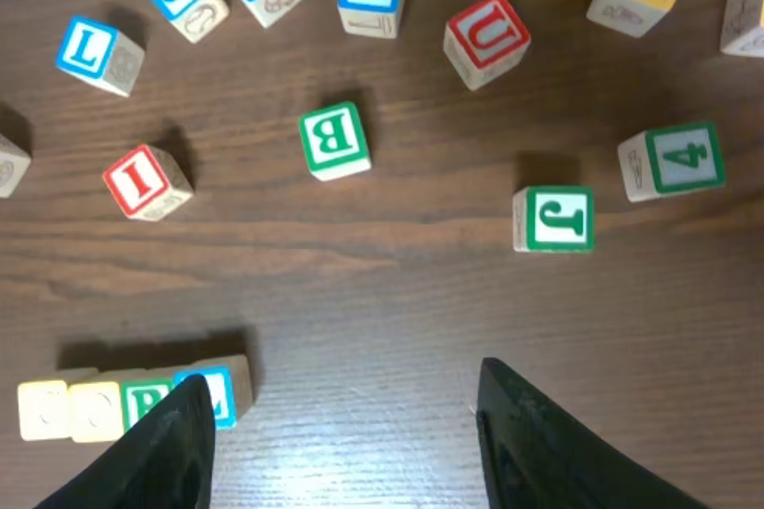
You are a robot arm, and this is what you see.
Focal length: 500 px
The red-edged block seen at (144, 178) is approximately 38 mm in width.
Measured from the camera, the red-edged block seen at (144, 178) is 264 mm away.
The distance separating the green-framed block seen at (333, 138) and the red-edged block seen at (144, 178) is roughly 102 mm.
